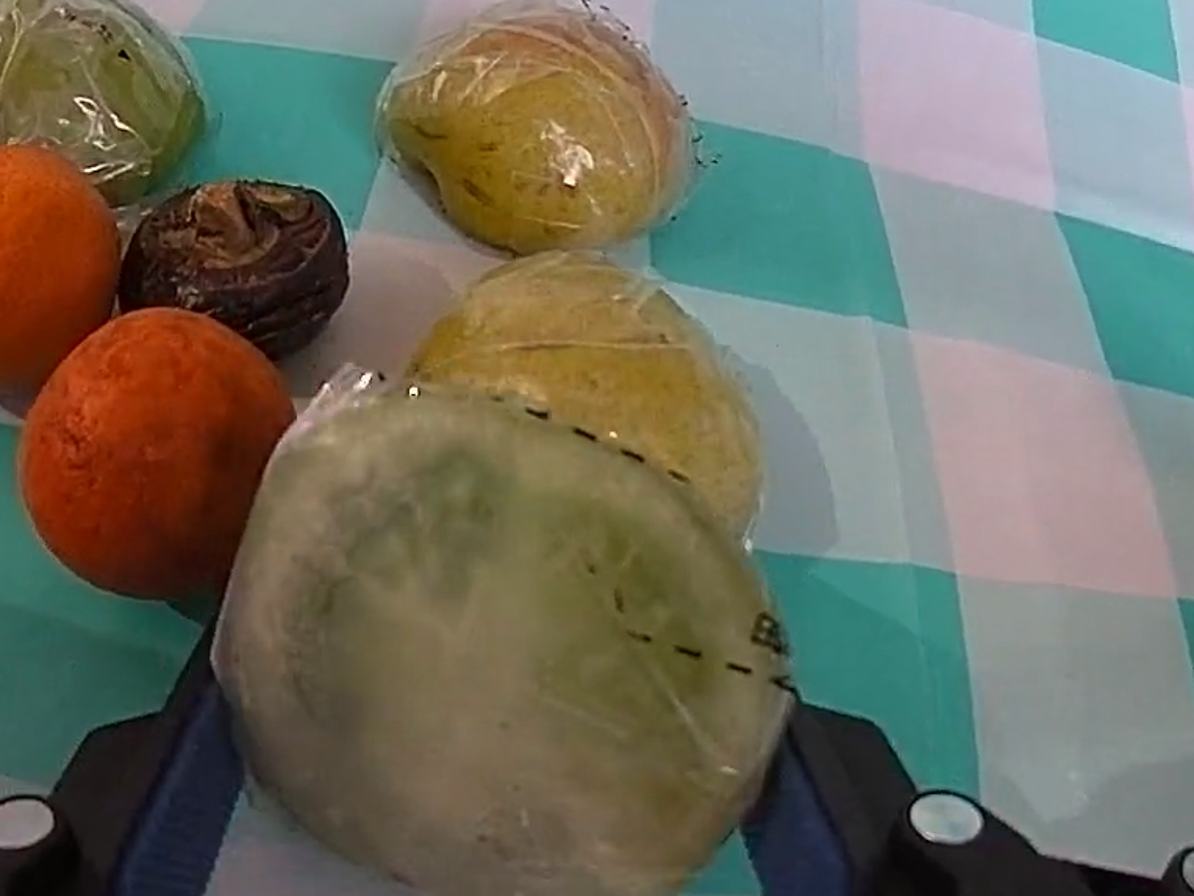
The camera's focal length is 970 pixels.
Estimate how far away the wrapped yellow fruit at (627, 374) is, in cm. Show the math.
Real size ≈ 5.1 cm
Opposite edges: (458, 296), (760, 436)
Apparent size = sqrt((760 - 458)^2 + (436 - 296)^2) = 333 px
Distance = focal length * real size / apparent size = 970 * 5.1 / 333 = 14.9 cm
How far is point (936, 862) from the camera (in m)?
0.068
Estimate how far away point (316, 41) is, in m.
0.221
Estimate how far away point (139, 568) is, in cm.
11.7
